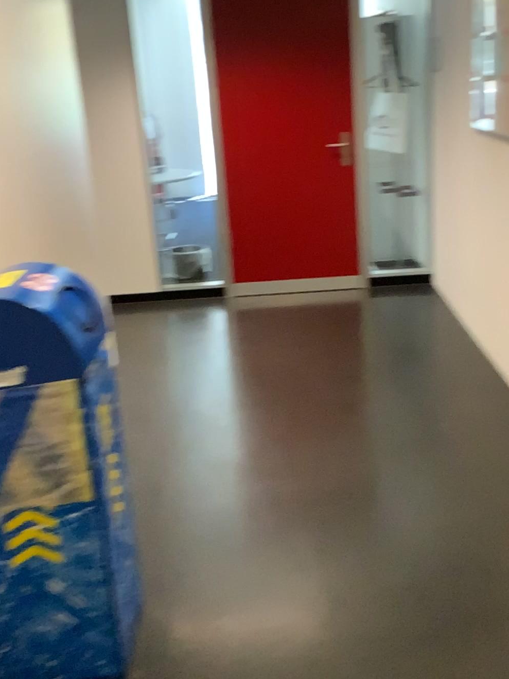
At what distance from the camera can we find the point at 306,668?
2252 mm

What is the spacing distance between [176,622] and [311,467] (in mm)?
1031

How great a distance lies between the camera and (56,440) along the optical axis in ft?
6.81

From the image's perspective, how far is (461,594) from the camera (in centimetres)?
249

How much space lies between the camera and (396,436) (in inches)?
140

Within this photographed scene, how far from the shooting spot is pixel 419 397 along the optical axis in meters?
3.92

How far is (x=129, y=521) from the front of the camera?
2729mm

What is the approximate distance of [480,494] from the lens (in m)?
3.03

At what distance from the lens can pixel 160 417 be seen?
12.9ft

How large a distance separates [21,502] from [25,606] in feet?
0.97

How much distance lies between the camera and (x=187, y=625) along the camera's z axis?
96.9 inches

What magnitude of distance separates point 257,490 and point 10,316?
146 cm

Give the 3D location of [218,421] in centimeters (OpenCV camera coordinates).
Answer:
(-17, 38, 386)

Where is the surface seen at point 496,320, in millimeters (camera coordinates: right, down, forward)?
(1158, -89, 3855)

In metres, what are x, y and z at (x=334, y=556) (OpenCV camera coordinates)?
(0.27, 0.72, 2.73)
